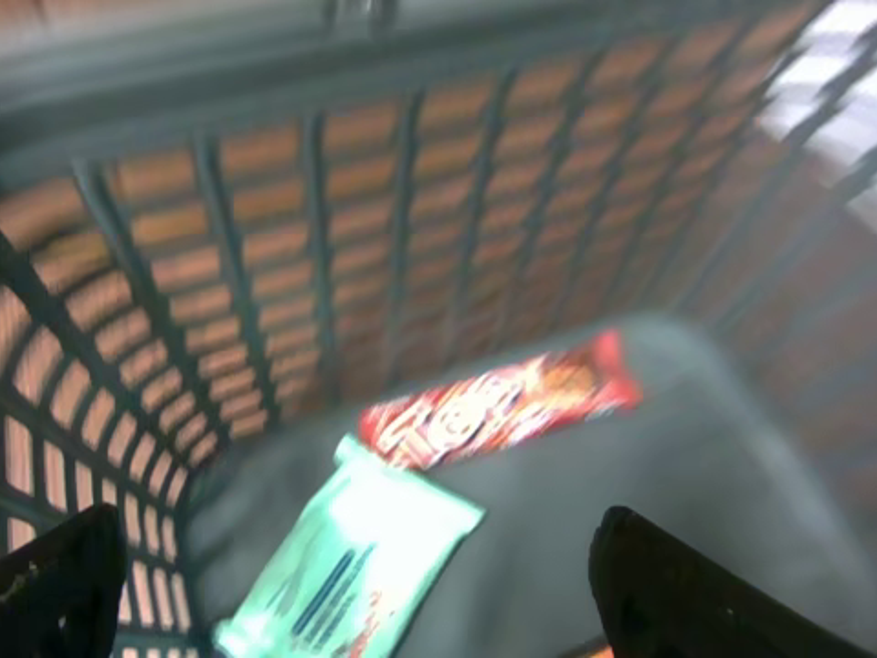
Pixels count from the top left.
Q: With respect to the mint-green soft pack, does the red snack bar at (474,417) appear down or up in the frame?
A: Up.
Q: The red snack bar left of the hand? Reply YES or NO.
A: NO.
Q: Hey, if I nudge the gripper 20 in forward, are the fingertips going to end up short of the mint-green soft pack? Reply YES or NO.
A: NO.
